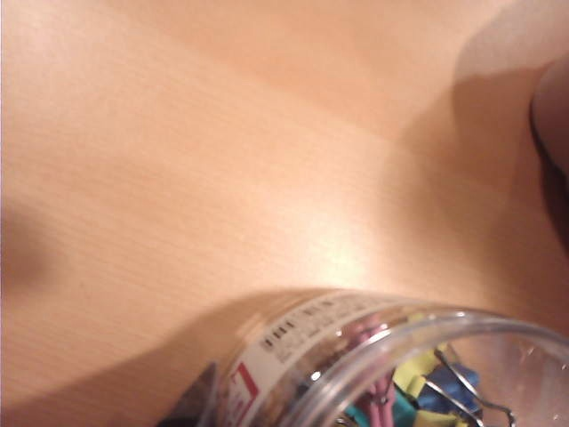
true distance the jar located at x=373, y=360 to the point at x=113, y=24 (centimeters): 12.2
the point at x=515, y=118 farther than the jar located at x=373, y=360 by (centimeters): 8.8
distance between the point at x=506, y=223 and the point at x=545, y=44 (centimeters): 8.2
the point at x=545, y=44 distance from viewpoint (centimeters): 17.3
measured distance the point at x=515, y=201 to the point at x=469, y=39 (centimeters): 6.7
the point at x=387, y=92 depth from viewpoint (centimeters): 15.0
the point at x=506, y=223 depth estimate (centimeters): 15.9
